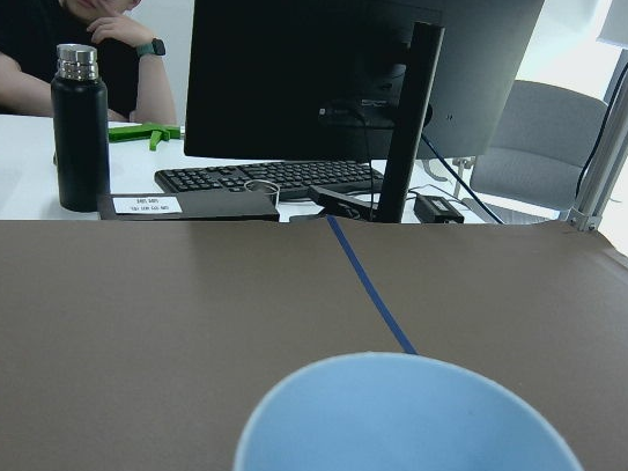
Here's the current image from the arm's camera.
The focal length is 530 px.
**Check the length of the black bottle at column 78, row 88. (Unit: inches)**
About 8.8 inches.

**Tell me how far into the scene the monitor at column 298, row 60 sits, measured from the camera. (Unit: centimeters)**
That's 65.9 centimeters.

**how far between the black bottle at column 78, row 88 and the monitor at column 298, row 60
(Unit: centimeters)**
It's about 29.4 centimeters.

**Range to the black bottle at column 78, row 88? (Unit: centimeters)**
Roughly 69.6 centimeters.

